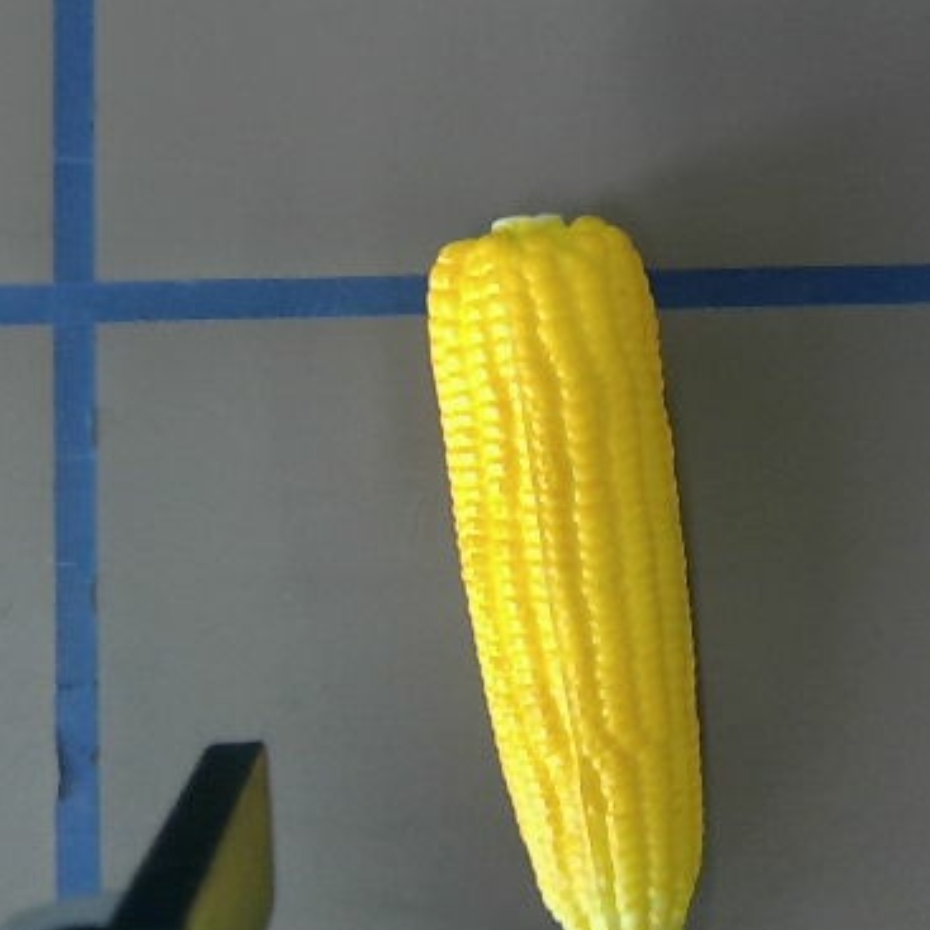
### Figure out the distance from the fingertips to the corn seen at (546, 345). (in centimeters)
10.1 centimeters

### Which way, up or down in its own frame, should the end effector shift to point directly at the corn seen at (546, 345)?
up

